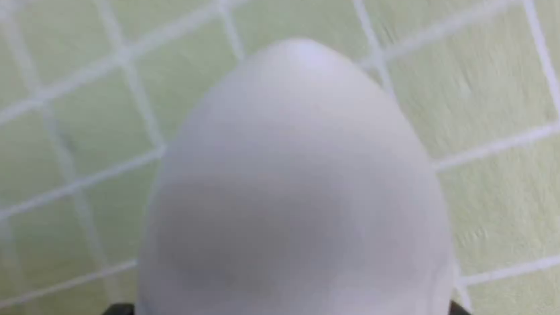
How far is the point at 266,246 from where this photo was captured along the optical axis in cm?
9.8

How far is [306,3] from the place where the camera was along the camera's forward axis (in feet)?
0.792

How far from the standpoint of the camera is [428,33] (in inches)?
8.91

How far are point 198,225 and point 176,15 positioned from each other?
6.99 inches

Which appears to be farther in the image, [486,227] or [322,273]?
[486,227]

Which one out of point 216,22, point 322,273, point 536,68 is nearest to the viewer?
point 322,273

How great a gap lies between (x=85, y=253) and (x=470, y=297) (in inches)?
6.87

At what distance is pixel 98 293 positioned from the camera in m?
0.285

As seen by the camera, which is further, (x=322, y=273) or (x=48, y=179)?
(x=48, y=179)

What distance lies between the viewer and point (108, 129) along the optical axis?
27.9cm

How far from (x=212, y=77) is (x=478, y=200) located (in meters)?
0.117

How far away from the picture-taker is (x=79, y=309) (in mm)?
289

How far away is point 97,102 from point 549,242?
0.197 metres

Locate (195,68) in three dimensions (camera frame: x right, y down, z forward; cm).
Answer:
(-3.6, -3.8, 26.1)

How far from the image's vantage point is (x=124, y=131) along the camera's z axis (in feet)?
0.904

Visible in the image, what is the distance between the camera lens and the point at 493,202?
22.3cm

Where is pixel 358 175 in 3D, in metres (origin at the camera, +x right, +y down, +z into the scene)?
(0.013, 0.003, 0.101)

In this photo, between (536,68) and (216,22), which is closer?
(536,68)

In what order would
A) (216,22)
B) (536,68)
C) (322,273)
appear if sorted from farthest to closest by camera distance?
(216,22) → (536,68) → (322,273)

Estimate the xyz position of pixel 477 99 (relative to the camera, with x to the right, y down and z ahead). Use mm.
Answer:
(71, -21, 223)

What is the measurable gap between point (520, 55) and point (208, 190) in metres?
0.153

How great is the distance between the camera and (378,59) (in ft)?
0.766

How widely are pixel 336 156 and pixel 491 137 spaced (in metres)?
0.138
